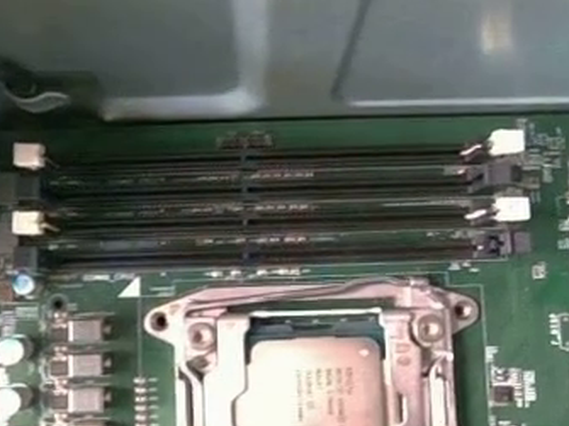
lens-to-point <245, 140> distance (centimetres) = 21.8
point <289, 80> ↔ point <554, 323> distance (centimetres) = 11.2
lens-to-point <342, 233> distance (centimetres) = 21.2
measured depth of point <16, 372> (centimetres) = 20.3
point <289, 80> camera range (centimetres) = 19.2
